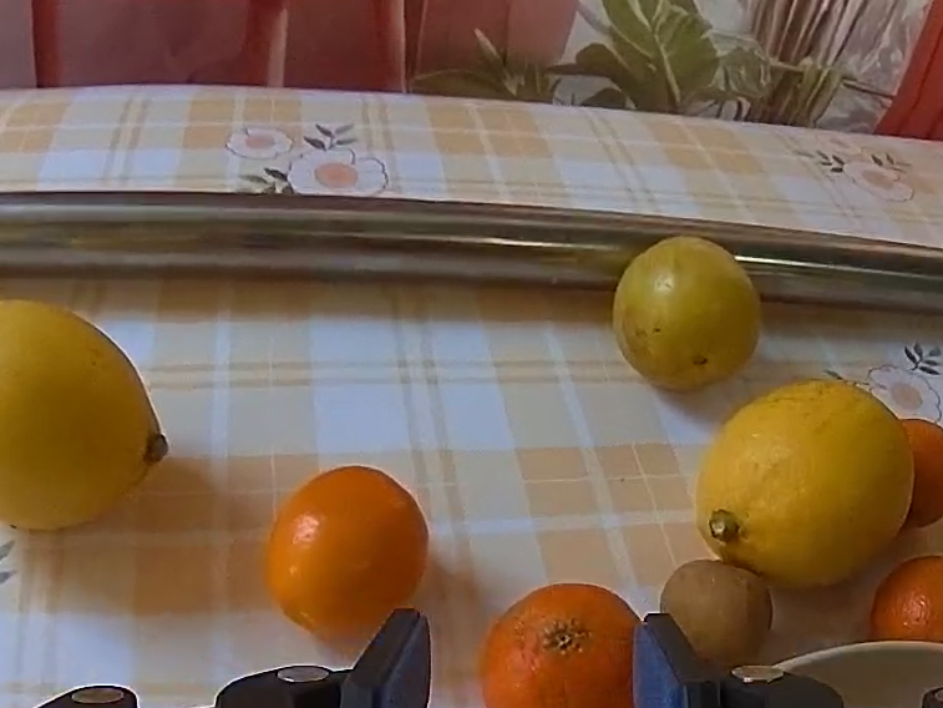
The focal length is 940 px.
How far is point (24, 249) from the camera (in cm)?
26.7
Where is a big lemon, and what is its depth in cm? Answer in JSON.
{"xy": [806, 483], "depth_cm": 22.1}
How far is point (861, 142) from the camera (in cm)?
48.1
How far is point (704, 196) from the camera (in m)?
0.393
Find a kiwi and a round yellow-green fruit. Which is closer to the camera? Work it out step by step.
Kiwi: at (715, 607), depth ≈ 22.1 cm
Round yellow-green fruit: at (688, 314), depth ≈ 27.5 cm
Depths: 22.1 < 27.5
Closer: kiwi
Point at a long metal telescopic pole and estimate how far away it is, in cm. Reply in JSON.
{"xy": [358, 231], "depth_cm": 29.0}
